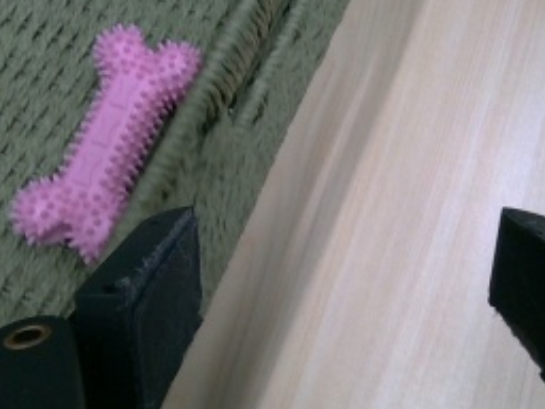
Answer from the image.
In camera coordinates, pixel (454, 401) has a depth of 21.4 cm.
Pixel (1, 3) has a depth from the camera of 27.8 cm.
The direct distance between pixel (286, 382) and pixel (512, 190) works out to 15.6 cm.
